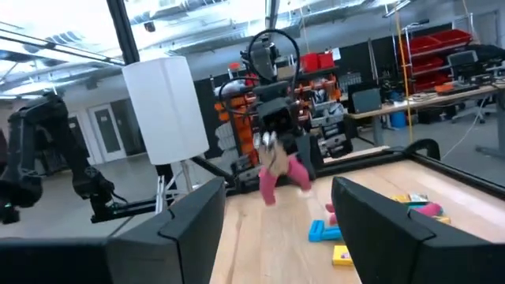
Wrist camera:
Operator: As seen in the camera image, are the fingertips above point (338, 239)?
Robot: yes
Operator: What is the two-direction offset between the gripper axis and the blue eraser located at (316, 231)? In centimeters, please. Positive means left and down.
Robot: [-10.5, +26.0]
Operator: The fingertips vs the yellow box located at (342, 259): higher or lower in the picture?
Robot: higher
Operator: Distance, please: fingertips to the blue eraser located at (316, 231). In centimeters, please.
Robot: 40.0
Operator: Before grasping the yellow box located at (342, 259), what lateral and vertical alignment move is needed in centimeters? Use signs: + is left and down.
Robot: [-12.3, +24.2]
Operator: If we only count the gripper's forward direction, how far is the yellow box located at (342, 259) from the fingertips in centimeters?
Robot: 20.0
